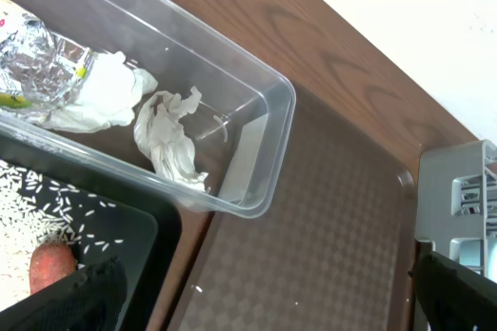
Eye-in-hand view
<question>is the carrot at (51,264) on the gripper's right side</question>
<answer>no</answer>
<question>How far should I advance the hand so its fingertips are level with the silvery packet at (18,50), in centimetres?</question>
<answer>17.3</answer>
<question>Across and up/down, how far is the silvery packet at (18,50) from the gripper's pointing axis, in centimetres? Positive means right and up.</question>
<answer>[-18.8, 4.5]</answer>
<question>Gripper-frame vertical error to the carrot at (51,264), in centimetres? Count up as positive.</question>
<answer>-8.6</answer>
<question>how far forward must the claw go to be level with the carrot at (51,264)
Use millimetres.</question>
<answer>87</answer>
